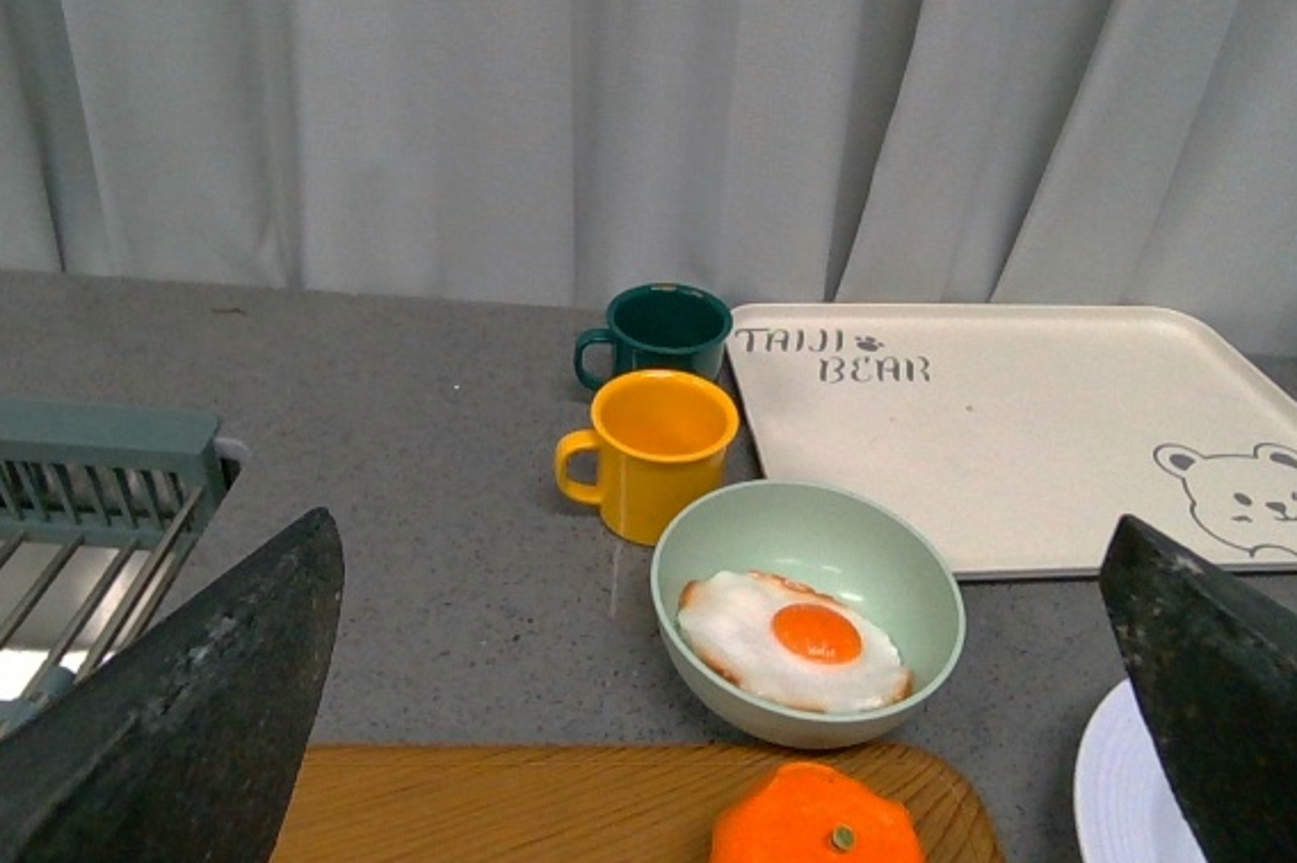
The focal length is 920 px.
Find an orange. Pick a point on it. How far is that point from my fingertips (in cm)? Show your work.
Where the fingertips would meet: pixel (723, 542), depth: about 10.2 cm
Orange: pixel (811, 841), depth: about 28.9 cm
Ahead = object depth - fingertip depth = 28.9 - 10.2 = 18.7 cm
Right of the fingertips: about 4.7 cm
Down from the fingertips: about 13.0 cm
Total distance = sqrt(ahead^2 + right^2 + down^2) = sqrt(18.7^2 + 4.7^2 + 13.0^2) = 23.3 cm
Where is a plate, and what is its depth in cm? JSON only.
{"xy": [1142, 855], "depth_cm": 33.4}
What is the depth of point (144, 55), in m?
0.597
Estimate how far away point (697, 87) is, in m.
0.600
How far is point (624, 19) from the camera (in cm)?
58.1
